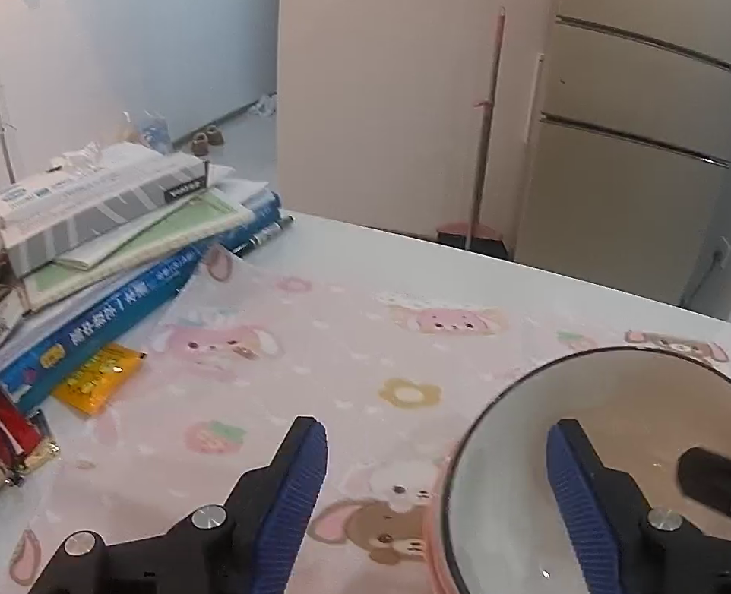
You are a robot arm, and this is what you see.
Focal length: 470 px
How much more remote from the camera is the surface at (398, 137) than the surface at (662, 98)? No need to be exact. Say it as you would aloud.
Seventy-four centimetres.
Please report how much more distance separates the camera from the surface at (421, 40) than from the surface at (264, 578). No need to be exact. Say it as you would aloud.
One hundred thirty-one centimetres.
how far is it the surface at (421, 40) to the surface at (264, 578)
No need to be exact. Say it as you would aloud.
One hundred sixty centimetres.
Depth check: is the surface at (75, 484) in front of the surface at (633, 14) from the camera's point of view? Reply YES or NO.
YES.
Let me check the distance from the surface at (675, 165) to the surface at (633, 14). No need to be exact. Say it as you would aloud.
Thirty-nine centimetres.
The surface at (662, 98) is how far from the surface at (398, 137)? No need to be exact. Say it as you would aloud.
Ninety-four centimetres.
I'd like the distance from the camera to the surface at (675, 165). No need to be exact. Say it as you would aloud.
Ninety-two centimetres.
